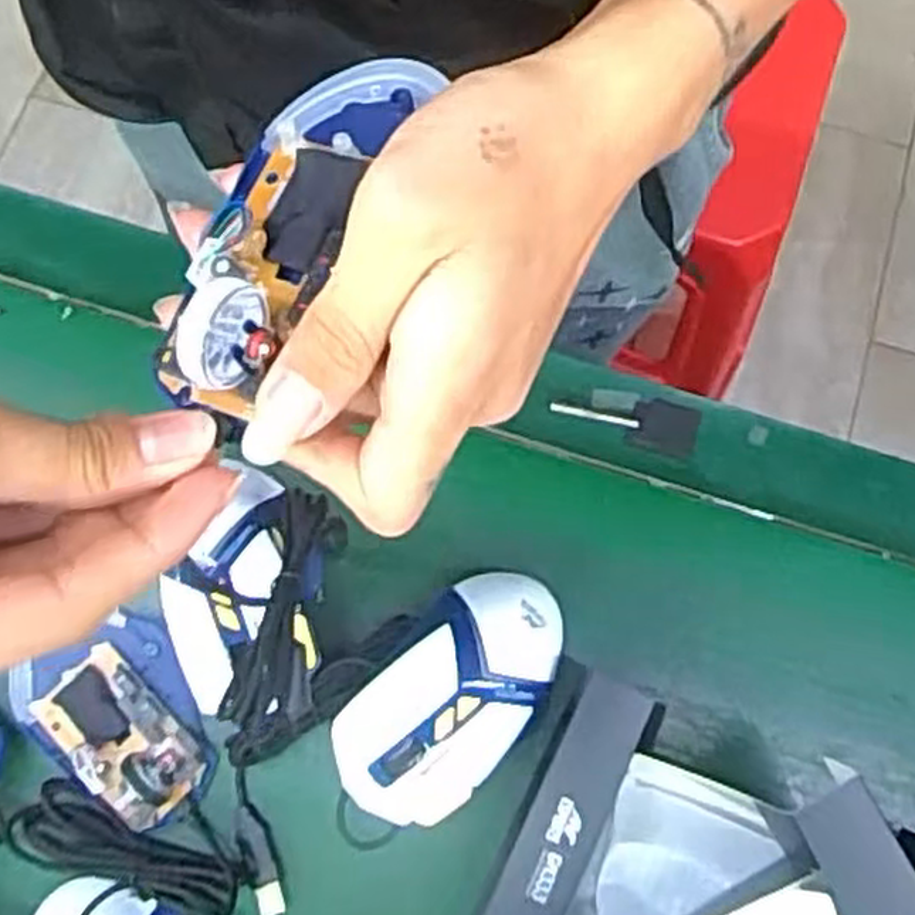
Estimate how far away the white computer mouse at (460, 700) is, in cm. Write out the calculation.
Edge pixels: (550, 591), (357, 808)
Actual span ≈ 13.2 cm
Span in the image = √((550 − 357)² + (808 − 591)²) = 290 px
Focal length ≈ 1010 px
Distance = focal length × actual span ÷ span in the image = 1010 × 13.2 ÷ 290 = 46.0 cm
